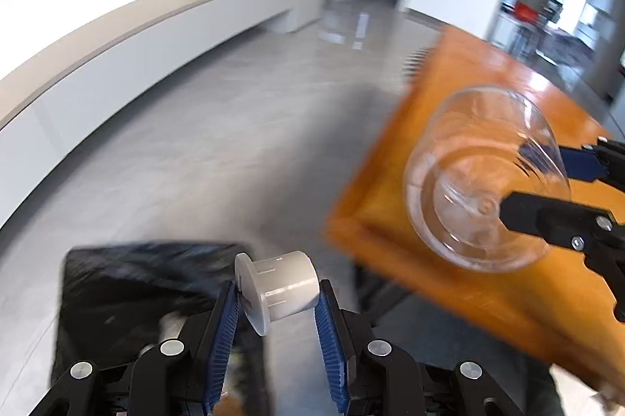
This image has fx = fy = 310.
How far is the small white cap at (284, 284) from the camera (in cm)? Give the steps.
Real size ≈ 2.9 cm
Endpoints: (242, 297), (316, 275)
Size in the image = sqrt((316 - 242)^2 + (297 - 275)^2) = 77 px
Depth = focal length * real size / size in the image = 310 * 2.9 / 77 = 11.7 cm
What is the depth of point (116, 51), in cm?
59.1
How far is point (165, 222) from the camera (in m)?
0.72
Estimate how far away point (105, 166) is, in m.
0.81
